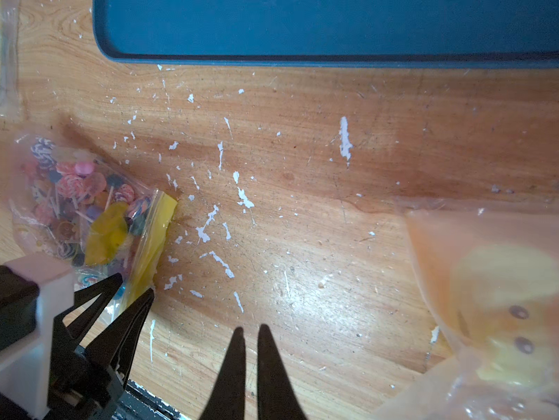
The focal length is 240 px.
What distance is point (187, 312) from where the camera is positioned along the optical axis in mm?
235

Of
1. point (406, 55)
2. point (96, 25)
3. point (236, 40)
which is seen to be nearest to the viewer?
point (406, 55)

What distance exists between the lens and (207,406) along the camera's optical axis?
0.196 feet

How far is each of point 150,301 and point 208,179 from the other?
0.14 m

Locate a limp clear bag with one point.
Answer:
[505,290]

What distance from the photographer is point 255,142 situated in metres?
0.19

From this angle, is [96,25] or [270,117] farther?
[96,25]

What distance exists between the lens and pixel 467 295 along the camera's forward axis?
6.64 inches

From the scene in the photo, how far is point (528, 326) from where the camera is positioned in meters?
0.16

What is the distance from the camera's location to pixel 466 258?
0.17 metres

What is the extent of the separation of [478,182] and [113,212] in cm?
30.1

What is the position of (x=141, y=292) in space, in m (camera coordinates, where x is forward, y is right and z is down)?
(0.237, -0.149, 0.082)

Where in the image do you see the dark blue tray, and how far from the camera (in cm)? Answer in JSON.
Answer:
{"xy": [323, 29], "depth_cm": 16.9}

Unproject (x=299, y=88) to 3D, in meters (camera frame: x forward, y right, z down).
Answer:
(0.180, 0.014, -0.087)

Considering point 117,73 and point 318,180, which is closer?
point 318,180

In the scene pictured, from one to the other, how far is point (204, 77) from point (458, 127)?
0.19 meters

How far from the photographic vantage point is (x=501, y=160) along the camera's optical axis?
15.5 cm

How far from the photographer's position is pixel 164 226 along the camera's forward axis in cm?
22.6

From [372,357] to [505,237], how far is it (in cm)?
11.5
